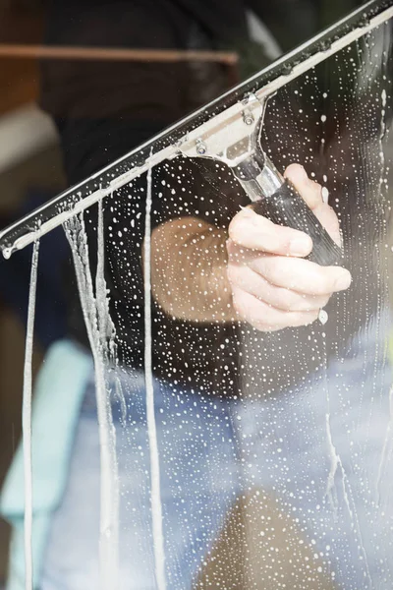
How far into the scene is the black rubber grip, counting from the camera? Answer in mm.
634mm
